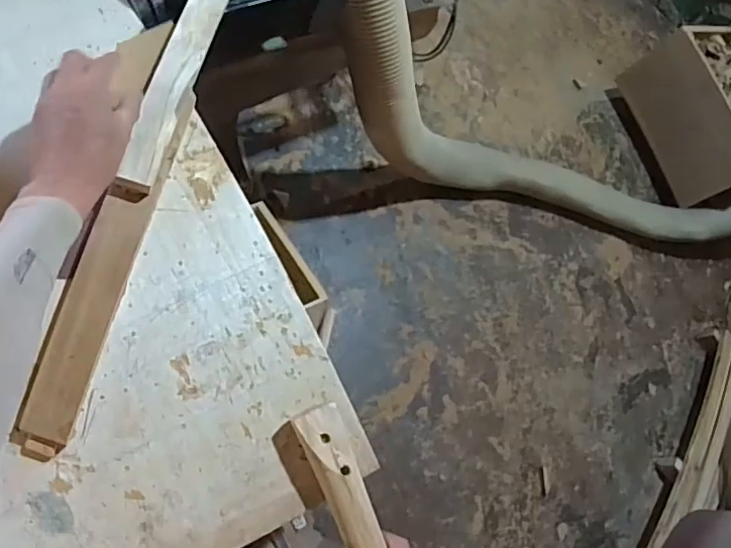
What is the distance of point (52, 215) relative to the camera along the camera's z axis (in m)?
0.42

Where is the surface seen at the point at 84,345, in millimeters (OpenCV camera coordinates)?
(-243, 59, 500)

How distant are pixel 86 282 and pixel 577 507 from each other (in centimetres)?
175.2

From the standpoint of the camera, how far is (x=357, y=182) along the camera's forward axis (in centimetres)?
179.3

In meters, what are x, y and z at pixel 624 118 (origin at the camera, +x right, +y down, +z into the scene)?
(1.077, -0.647, 2.320)

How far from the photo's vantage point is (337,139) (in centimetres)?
177.0

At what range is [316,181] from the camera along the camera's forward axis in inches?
67.37

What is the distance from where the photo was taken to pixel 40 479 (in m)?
0.47

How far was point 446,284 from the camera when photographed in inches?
70.37

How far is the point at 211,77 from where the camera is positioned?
45.70 inches

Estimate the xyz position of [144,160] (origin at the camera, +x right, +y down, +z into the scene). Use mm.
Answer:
(-196, -109, 543)

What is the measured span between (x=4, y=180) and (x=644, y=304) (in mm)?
2136

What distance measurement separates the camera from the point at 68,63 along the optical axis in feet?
1.58

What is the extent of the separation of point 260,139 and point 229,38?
0.53m

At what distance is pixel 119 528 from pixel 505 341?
4.819 ft

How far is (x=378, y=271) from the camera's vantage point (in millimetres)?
1725

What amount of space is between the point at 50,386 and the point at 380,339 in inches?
48.06
